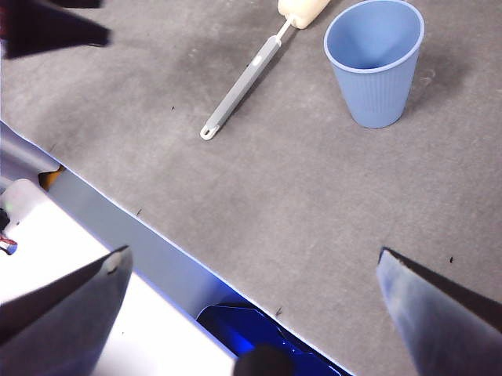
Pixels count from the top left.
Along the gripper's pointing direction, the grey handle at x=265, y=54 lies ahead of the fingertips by 14.8 in.
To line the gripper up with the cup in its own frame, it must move 3.2 in up.
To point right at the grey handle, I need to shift 0.5 in right and 2.6 in up.
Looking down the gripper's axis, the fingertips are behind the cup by 10.4 in.
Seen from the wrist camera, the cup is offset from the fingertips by 4.6 in right.
